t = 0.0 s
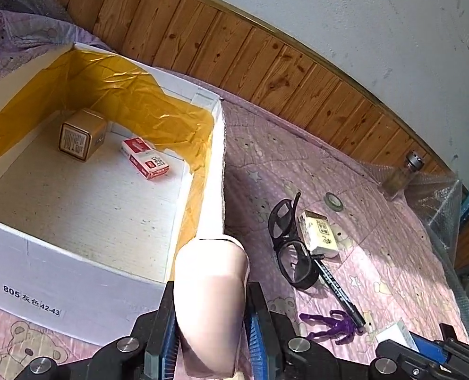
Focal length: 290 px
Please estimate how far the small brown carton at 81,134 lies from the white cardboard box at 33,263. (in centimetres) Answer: 22.8 cm.
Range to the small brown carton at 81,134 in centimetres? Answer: 31.2 cm.
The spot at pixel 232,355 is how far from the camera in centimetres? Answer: 9.6 cm.
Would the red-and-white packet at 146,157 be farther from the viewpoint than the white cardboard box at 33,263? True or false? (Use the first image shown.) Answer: True.
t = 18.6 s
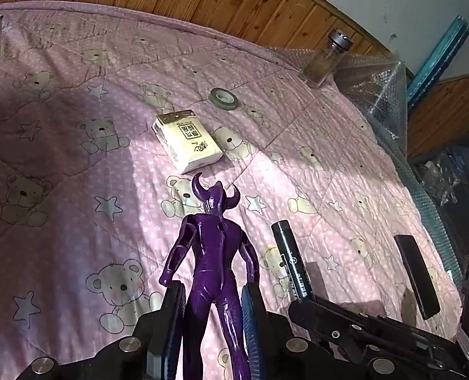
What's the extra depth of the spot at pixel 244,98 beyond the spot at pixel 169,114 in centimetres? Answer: 17.7 cm.
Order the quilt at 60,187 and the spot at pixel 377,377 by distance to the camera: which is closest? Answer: The spot at pixel 377,377.
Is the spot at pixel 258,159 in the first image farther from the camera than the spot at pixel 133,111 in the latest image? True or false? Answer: True.
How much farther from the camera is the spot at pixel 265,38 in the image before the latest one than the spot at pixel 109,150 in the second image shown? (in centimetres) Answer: 35.8 cm.
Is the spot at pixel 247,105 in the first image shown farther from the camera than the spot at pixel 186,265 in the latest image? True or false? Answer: True.
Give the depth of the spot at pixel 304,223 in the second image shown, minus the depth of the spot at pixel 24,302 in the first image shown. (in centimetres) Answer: 22.6 cm.
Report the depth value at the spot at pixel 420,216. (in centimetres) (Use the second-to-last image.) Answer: 101.5 cm.
